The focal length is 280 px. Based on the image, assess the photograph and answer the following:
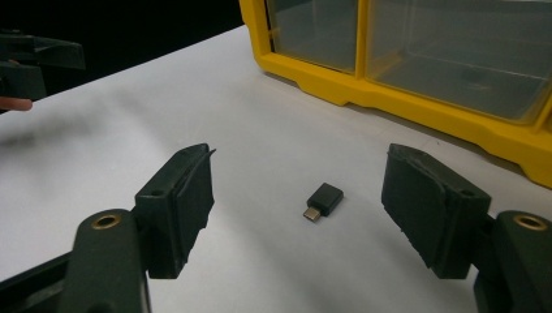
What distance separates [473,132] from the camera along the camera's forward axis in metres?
0.176

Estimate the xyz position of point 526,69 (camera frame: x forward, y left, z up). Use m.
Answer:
(0.148, -0.133, 0.046)

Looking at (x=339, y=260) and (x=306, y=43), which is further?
(x=306, y=43)

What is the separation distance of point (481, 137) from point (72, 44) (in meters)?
0.339

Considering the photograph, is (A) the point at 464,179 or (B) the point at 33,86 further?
(B) the point at 33,86

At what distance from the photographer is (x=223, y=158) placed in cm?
22.1

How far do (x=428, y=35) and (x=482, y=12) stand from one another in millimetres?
30

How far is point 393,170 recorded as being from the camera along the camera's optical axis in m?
0.100

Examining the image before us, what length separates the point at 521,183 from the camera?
0.163m

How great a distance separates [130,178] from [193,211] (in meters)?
0.159

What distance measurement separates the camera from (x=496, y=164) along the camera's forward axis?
6.94 inches

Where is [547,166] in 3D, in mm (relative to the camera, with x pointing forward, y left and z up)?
(151, -147, -5)

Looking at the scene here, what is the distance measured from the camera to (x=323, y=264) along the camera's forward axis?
144mm

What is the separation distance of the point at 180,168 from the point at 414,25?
0.580 feet

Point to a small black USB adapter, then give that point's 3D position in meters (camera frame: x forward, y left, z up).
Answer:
[324, 201], at (0.167, -0.030, -0.026)

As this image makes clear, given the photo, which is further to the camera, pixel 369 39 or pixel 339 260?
pixel 369 39

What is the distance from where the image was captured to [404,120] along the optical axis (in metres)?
0.225

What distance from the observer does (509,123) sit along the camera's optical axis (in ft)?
0.539
